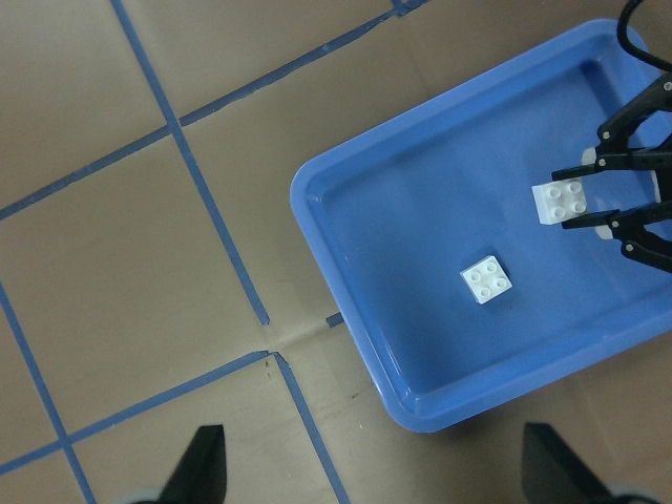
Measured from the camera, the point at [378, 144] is 43 centimeters away.
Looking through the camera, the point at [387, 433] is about 46 centimeters away.
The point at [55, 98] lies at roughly 49 centimeters from the camera.
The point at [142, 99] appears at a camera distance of 48 centimeters.
